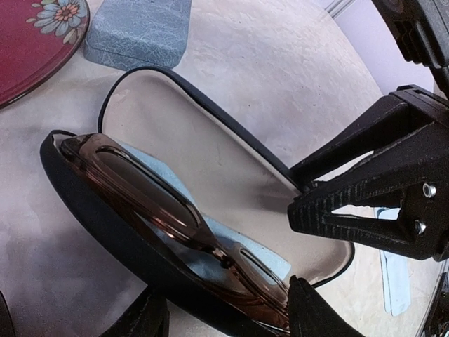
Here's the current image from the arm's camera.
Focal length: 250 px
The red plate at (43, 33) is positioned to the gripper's left.
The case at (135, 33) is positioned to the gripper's left.
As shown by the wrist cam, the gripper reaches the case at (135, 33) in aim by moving up.
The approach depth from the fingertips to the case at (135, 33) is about 90 millimetres.
